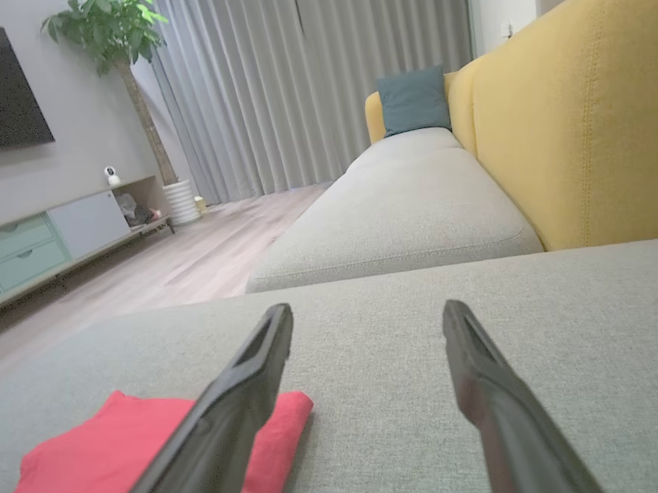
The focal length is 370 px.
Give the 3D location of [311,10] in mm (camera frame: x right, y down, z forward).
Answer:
(-143, -2056, 3466)

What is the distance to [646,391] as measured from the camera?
0.195 metres

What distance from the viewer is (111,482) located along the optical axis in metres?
0.209

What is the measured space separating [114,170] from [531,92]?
333.0cm

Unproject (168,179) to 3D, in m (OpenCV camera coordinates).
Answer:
(-1.449, -0.599, 3.592)

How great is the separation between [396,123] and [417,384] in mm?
2635

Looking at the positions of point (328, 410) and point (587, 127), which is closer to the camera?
point (328, 410)

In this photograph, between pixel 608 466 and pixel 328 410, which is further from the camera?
pixel 328 410

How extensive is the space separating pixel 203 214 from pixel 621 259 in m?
3.881

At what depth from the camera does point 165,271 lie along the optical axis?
2256 mm

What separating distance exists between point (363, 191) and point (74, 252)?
2.141 metres

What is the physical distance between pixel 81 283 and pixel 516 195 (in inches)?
103.28

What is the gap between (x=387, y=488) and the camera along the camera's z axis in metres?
0.191

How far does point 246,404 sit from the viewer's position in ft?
0.248

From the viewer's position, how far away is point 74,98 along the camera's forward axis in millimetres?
3005

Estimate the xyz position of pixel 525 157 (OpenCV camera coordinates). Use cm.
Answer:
(38.5, -17.6, 71.9)

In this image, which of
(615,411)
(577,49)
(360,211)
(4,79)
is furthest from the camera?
(4,79)

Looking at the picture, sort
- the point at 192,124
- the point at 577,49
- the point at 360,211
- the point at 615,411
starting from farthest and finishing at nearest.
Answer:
the point at 192,124
the point at 360,211
the point at 577,49
the point at 615,411

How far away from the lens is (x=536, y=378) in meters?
0.228

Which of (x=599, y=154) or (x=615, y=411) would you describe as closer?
(x=615, y=411)

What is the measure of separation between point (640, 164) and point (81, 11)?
3692 millimetres

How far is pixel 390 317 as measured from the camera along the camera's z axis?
13.80 inches

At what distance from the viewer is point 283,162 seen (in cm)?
400.8
